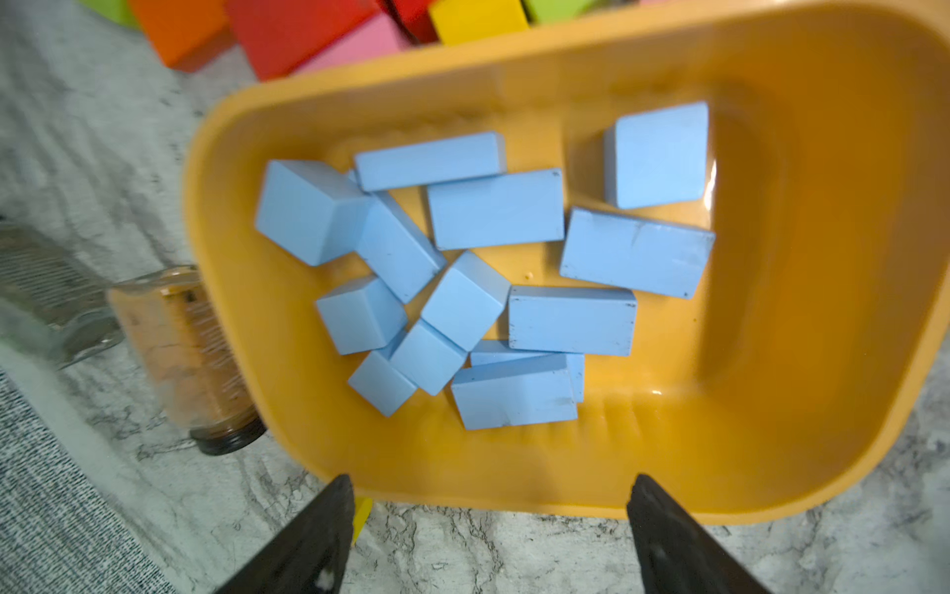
To keep the part of the yellow tray at column 757, row 401 in view, which half of the photo should you cover, the left or right?
=> left
For a loop over y counting down from height-1 in top-left-origin pixel coordinates, which is reached first, the yellow cube at column 463, row 19 or the long blue block at column 559, row 318?
=> the long blue block
